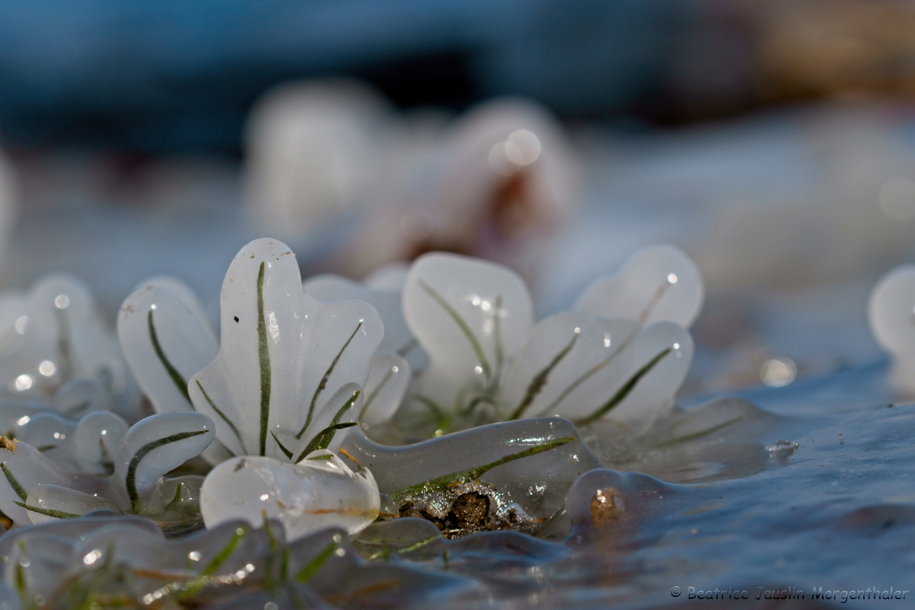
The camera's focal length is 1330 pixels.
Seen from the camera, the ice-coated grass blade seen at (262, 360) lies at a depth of 0.21 m.
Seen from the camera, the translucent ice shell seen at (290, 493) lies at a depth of 0.19 m.
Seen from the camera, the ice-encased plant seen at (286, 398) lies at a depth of 0.21 m.
